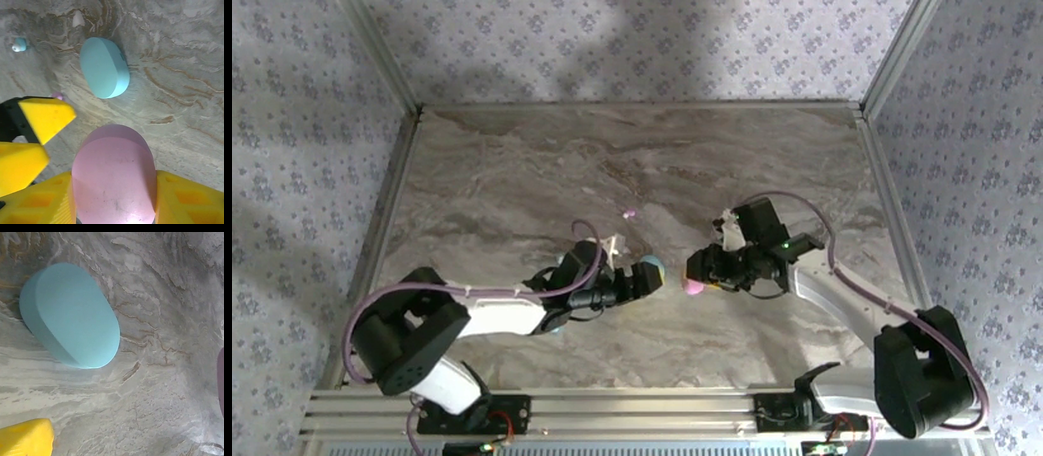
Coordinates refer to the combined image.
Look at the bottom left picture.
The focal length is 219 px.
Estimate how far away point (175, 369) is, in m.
0.23
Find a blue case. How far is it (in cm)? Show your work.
Location: (70, 315)
Endpoints: (39, 271), (102, 366)
Size in the image = √((102 − 39)² + (366 − 271)²) = 114 px
Real size ≈ 5.7 cm
Depth = focal length × real size ÷ size in the image = 219 × 5.7 ÷ 114 = 10.9 cm
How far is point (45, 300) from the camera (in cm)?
9.8
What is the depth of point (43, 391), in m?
0.12
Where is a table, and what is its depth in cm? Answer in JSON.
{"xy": [180, 280], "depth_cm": 25.1}
